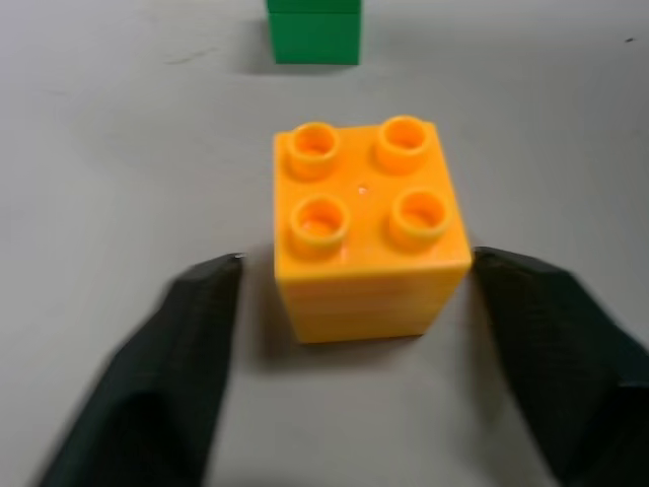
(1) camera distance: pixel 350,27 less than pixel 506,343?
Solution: no
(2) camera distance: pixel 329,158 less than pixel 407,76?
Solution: yes
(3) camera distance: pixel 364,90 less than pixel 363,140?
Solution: no
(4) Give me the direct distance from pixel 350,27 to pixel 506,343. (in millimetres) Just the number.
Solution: 108
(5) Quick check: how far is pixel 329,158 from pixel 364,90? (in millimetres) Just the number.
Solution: 72
